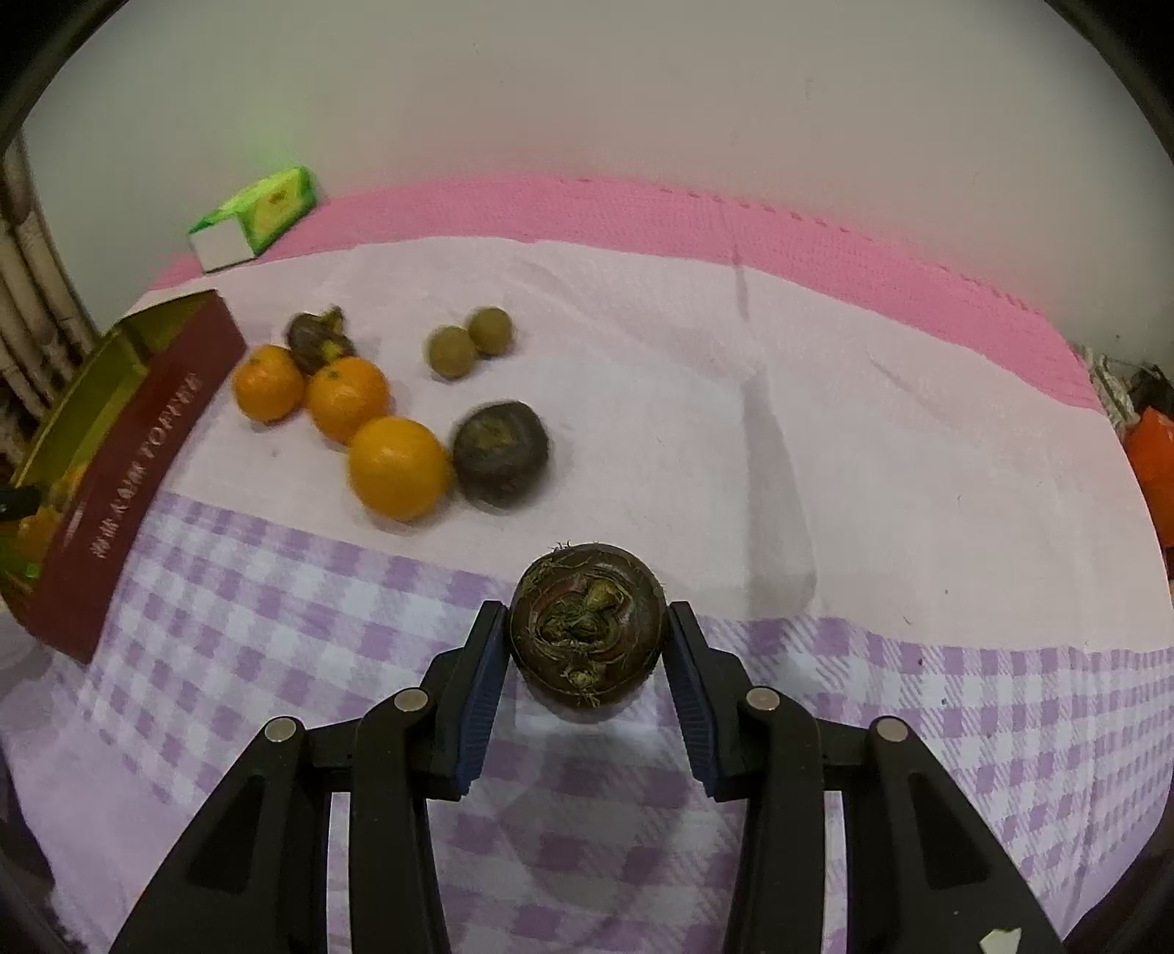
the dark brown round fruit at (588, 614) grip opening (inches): 1.5
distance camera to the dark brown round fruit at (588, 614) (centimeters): 10.4
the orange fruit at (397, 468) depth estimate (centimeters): 14.1
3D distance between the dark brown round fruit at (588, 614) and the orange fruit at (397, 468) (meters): 0.083
